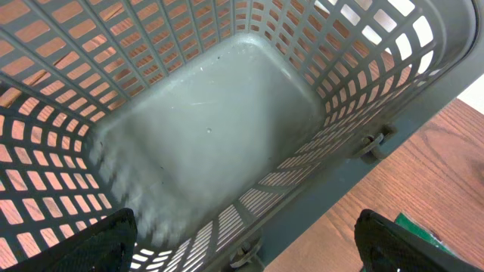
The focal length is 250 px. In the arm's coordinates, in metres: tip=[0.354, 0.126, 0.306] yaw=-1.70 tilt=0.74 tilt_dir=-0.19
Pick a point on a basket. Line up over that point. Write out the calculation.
Basket: at (212, 136)
Going straight down, the gripper lands at: (231, 212)
Offset right in the image ≈ -0.032 m
Offset up in the image ≈ 0.118 m
Image right, in the arm's axes = (cos(yaw), sin(yaw)) = (cos(-1.70), sin(-1.70)) = (-0.129, -0.992)
Image up, in the arm's axes = (-sin(yaw), cos(yaw)) = (0.992, -0.129)
Move = offset right × image right + offset up × image up = -0.032 × (-0.129, -0.992) + 0.118 × (0.992, -0.129) = (0.121, 0.017) m
New position = tip + move = (0.354, 0.126) + (0.121, 0.017) = (0.475, 0.143) m
Distance to move = √(0.121² + 0.017²) = 0.122 m
Lined up already (within 0.02 m)? 0.122 ≥ 0.02, so no
